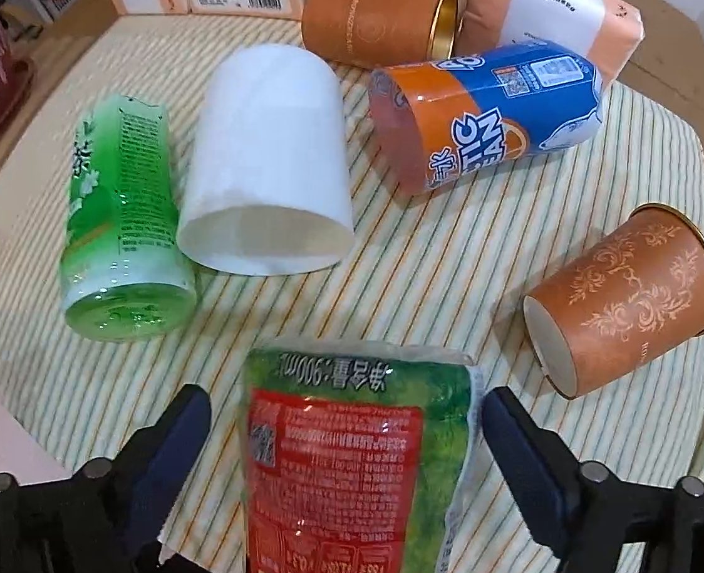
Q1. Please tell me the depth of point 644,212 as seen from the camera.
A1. It's about 5.8 inches away.

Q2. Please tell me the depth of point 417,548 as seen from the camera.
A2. It's about 3.6 inches away.

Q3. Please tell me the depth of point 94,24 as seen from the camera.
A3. It's about 12.5 inches away.

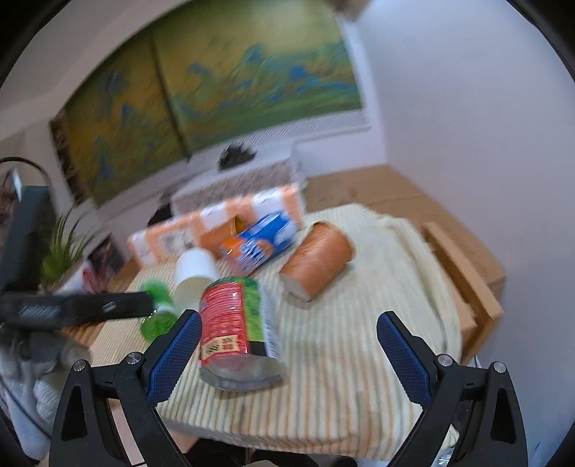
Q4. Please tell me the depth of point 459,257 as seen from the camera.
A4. It's about 11.3 inches away.

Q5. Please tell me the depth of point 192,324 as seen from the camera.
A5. It's about 3.9 inches away.

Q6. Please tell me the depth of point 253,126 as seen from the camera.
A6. It's about 60.2 inches away.

